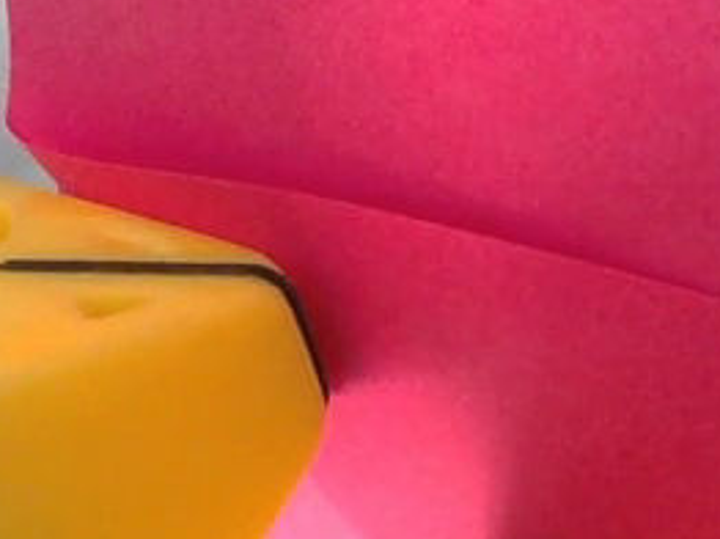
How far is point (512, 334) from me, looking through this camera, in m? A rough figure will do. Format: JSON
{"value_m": 0.08}
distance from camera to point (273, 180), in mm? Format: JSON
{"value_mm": 92}
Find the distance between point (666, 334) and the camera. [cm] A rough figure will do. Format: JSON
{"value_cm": 7}
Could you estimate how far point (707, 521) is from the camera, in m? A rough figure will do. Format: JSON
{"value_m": 0.07}
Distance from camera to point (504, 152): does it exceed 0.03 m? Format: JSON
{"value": true}
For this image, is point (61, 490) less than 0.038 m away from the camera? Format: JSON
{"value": false}
